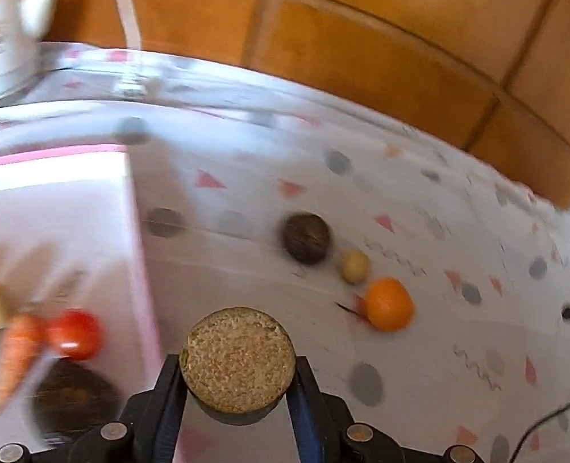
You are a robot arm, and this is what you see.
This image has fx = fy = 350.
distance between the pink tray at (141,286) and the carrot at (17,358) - 3.2 inches.
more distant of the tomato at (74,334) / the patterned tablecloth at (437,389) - The patterned tablecloth.
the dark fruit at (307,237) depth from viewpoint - 10.4 inches.
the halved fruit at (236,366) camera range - 3.8 inches.
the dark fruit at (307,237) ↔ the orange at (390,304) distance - 3.1 inches.
